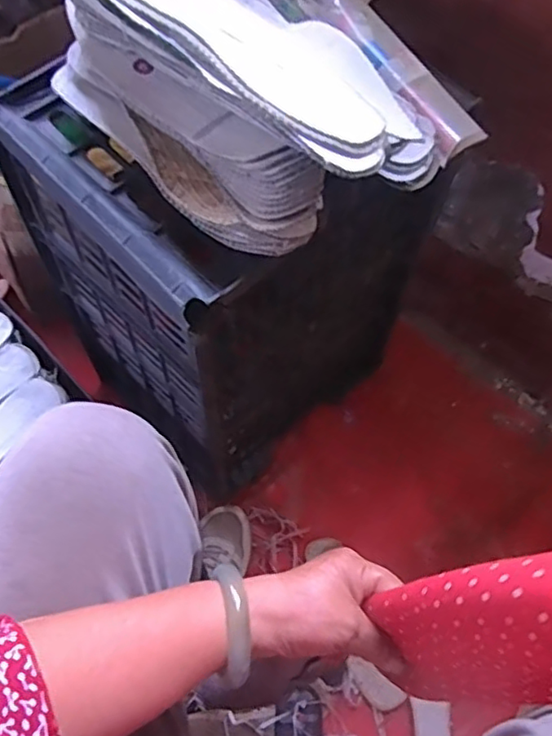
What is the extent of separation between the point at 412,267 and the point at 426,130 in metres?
0.250

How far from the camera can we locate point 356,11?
1.911ft

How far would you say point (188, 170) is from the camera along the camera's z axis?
499 millimetres

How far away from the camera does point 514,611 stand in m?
0.270

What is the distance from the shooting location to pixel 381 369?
37.92 inches

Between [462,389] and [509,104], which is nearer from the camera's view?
[509,104]

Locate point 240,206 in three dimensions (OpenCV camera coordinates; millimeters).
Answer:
(-25, -112, 471)

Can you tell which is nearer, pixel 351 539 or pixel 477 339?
pixel 351 539

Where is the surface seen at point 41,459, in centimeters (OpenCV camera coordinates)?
(-15.0, 6.1, 39.5)

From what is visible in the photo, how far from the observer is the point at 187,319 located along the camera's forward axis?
47.3 centimetres

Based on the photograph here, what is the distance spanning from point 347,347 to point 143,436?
44.2 centimetres

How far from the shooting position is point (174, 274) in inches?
18.75

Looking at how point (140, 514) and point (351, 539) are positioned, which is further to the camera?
point (351, 539)

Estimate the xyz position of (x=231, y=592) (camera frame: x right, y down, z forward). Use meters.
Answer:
(-0.027, 0.139, 0.366)

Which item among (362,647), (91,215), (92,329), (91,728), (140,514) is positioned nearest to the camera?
(91,728)

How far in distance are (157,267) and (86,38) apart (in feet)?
0.589

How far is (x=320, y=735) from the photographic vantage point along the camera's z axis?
0.711 metres

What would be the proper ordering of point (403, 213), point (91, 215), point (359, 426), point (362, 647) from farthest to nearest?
point (359, 426), point (403, 213), point (91, 215), point (362, 647)

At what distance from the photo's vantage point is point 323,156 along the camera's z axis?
1.337ft

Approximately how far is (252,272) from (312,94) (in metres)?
0.123

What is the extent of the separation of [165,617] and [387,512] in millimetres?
550

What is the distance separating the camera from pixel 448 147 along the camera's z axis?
1.751 feet

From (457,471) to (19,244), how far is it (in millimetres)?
674
